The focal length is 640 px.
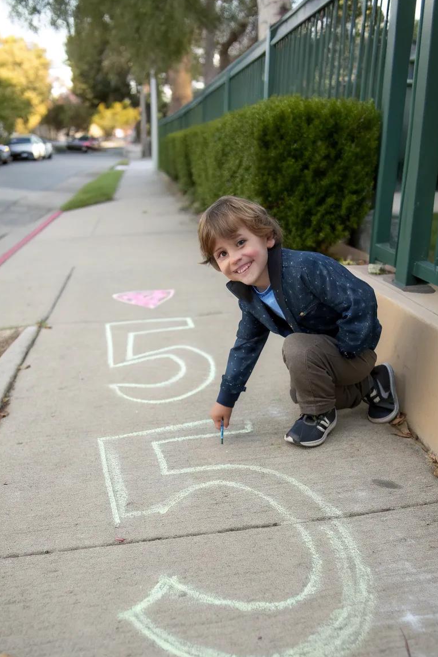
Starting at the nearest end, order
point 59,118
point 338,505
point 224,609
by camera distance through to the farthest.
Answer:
point 224,609
point 338,505
point 59,118

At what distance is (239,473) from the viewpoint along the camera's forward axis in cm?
275

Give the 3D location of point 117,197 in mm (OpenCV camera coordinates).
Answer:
(-2419, -3111, 15275)

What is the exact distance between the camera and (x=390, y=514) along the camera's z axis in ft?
8.00

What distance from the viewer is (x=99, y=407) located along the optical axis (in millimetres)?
3505

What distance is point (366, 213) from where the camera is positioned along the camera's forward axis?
4913 millimetres

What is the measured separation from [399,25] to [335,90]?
3.72 ft

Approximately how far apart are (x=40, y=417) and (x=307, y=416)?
1.43 m

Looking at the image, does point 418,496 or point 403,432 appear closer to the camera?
point 418,496

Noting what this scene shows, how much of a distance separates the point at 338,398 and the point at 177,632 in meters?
1.51

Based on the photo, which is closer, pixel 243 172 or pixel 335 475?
pixel 335 475

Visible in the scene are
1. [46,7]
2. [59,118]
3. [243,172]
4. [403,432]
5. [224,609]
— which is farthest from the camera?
[59,118]

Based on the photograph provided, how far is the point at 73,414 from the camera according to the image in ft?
11.2

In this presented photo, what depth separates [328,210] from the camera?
195 inches

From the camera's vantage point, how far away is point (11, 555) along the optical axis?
89.6 inches

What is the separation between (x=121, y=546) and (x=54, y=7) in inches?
599

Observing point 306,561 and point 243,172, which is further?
point 243,172

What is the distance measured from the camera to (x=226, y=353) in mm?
4224

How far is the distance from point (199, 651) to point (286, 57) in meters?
5.87

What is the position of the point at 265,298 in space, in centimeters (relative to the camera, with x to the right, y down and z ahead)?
(20, -13, 285)

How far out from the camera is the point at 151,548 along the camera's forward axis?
228 centimetres

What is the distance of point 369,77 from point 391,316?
7.14ft

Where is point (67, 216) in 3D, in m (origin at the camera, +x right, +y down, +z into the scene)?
(-2.94, -2.18, 12.37)
